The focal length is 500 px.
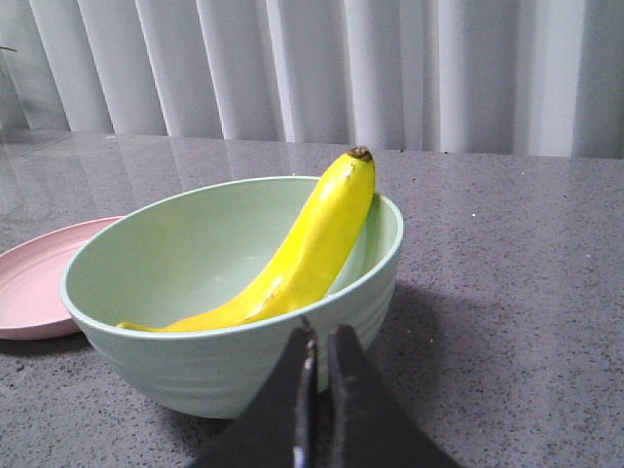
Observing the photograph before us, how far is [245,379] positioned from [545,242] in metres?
0.32

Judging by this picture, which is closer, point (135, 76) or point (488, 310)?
point (488, 310)

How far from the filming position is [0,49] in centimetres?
112.3

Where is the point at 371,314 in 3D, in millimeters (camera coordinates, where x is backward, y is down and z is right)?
(-252, 40, 30)

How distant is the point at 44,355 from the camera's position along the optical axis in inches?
14.88

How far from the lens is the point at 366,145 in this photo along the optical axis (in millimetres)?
762

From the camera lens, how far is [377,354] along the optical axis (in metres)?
0.33

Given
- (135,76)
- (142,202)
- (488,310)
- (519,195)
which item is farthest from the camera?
(135,76)

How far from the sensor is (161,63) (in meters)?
0.87

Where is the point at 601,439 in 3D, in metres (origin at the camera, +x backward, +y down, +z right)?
(-0.253, 0.102, 0.144)

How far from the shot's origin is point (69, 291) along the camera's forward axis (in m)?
0.27

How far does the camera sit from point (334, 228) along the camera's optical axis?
12.45 inches

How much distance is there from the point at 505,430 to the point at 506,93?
48.5cm

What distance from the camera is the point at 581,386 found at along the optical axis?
28.6 centimetres

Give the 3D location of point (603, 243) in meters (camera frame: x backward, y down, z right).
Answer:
(-0.422, 0.008, 0.244)

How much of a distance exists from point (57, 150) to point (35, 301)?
65.4cm

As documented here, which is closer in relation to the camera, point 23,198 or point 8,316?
point 8,316

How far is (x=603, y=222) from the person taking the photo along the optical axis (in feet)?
1.49

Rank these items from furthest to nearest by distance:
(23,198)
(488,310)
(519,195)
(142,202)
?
(23,198), (142,202), (519,195), (488,310)

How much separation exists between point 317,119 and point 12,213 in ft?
1.47

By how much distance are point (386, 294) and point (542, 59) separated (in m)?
0.47

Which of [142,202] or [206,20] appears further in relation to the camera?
[206,20]

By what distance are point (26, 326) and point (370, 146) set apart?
0.53m
